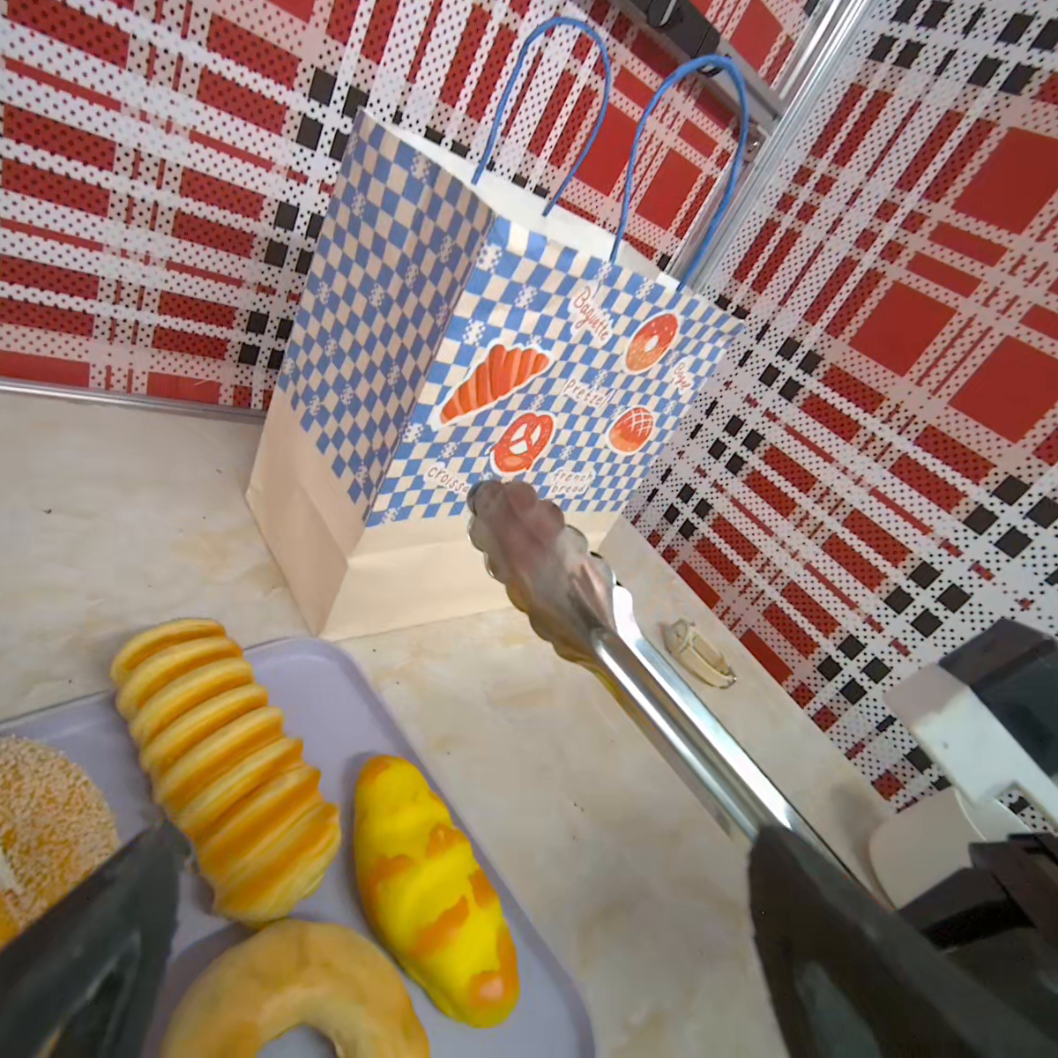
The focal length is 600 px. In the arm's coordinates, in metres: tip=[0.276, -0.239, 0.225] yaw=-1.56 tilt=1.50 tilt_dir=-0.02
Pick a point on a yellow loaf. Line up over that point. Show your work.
Yellow loaf: at (426, 890)
Spot straight below the gripper: below the picture
Gap right in the picture: about 0.062 m
Gap up in the picture: about 0.100 m
Picture right, in the arm's axes = (cos(yaw), sin(yaw)) = (cos(-1.56), sin(-1.56)) = (0.011, -1.000)
Picture up, in the arm's axes = (-sin(yaw), cos(yaw)) = (1.000, 0.011)
Move = gap right * picture right + gap up * picture up = 0.062 * (0.011, -1.000) + 0.100 * (1.000, 0.011) = (0.101, -0.061) m
Target = tip + move = (0.276, -0.239) + (0.101, -0.061) = (0.377, -0.300) m
Length of the move = sqrt(0.101^2 + (-0.061)^2) = 0.118 m
Lined up before moving (within 0.02 m)? 0.118 >= 0.02, so no
